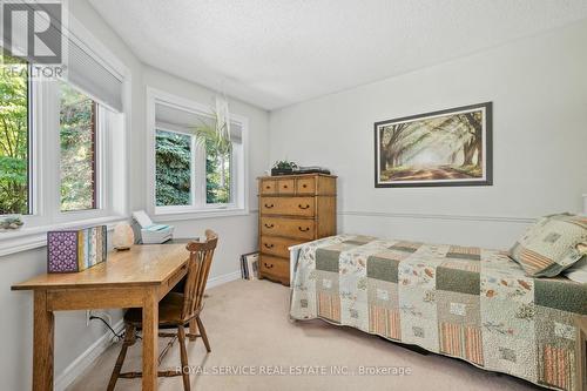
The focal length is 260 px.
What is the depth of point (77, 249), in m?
1.32
